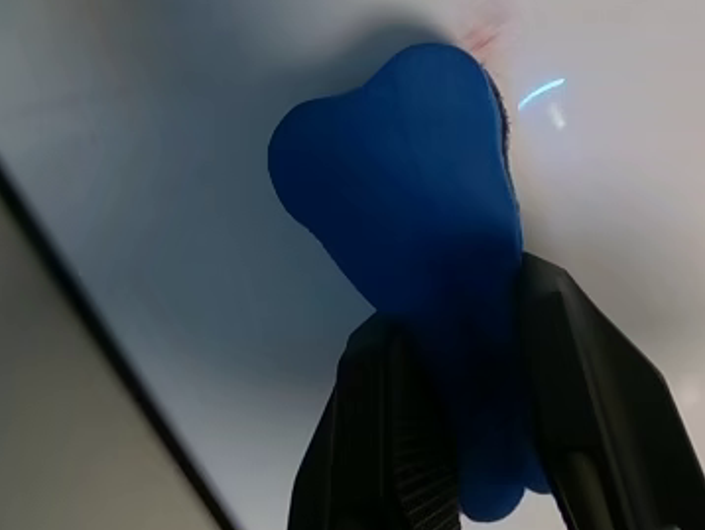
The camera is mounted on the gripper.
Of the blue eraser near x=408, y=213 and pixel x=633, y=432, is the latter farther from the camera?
No
